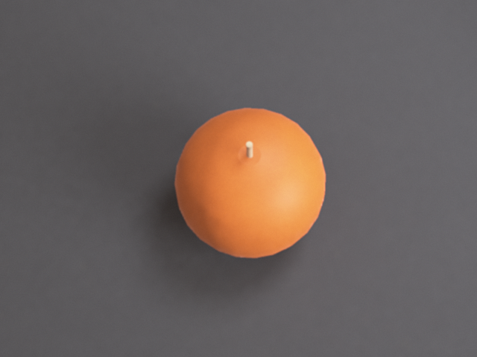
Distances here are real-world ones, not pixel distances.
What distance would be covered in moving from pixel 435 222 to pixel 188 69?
0.137 metres

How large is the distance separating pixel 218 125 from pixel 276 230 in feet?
0.160

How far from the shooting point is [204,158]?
36.9 cm

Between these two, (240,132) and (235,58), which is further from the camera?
(235,58)

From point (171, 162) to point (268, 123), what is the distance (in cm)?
7.0

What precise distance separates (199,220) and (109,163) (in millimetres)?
74

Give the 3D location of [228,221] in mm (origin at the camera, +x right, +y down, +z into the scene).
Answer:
(-4, 17, 366)

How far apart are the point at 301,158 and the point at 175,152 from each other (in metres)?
0.080

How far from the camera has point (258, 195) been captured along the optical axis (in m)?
0.362

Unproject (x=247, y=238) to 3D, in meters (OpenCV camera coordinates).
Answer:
(0.003, 0.024, 0.369)

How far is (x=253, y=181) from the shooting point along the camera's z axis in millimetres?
362

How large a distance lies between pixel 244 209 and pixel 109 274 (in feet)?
0.263

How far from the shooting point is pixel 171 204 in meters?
0.420

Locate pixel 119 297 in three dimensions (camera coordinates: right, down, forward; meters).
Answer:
(-0.052, 0.052, 0.404)

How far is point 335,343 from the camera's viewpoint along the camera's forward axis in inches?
15.53

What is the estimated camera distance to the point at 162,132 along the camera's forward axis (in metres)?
0.434

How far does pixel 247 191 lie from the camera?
0.362 m

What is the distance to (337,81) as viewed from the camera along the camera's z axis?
1.450 feet

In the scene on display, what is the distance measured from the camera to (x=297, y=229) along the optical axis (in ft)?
1.231

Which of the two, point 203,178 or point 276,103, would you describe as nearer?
point 203,178
